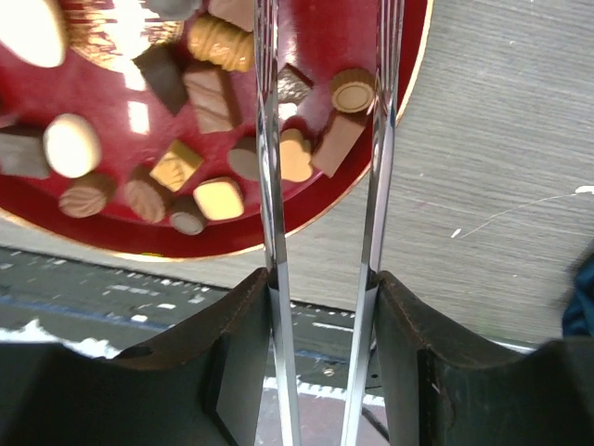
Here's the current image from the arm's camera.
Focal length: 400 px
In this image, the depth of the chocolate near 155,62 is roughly 19 cm.
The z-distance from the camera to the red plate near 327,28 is 20 cm.
